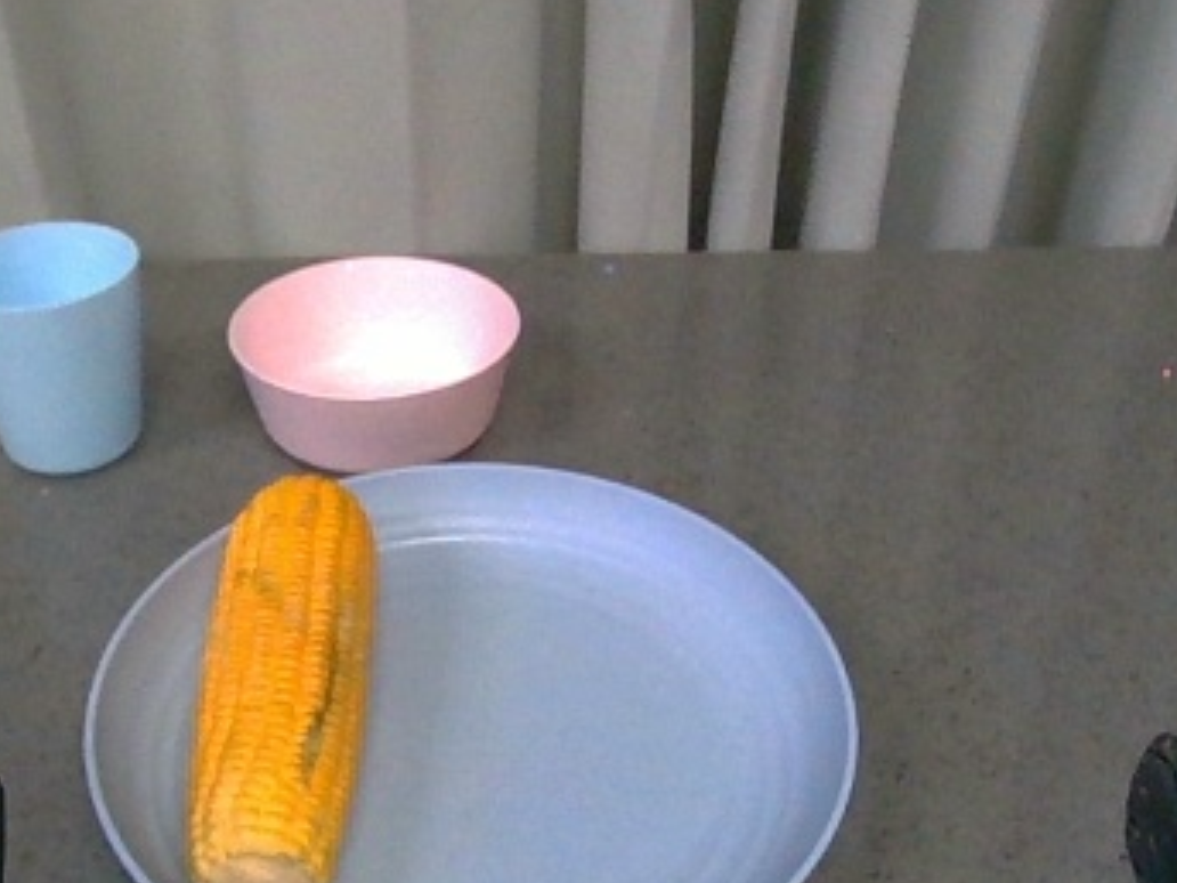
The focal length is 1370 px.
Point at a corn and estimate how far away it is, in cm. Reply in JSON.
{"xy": [285, 679], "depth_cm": 37.8}
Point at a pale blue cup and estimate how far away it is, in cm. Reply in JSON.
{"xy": [63, 398], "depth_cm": 52.2}
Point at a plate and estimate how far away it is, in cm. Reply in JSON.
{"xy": [610, 730], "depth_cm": 41.8}
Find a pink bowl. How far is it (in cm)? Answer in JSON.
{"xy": [374, 357], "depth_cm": 60.2}
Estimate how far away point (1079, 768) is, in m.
0.41
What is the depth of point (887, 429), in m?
0.57
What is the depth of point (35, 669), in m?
0.45
